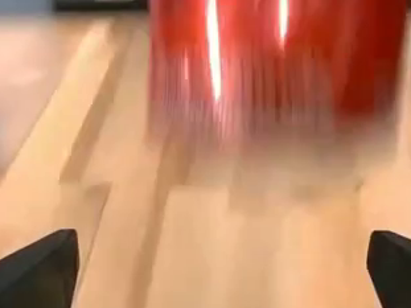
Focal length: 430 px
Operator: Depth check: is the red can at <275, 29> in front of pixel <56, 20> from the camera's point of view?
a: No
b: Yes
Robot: b
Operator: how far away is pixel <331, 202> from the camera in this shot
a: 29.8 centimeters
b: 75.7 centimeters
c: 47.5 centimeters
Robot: a
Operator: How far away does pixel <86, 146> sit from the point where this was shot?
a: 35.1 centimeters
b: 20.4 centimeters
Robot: a
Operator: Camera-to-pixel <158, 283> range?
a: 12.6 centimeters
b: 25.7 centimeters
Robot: b
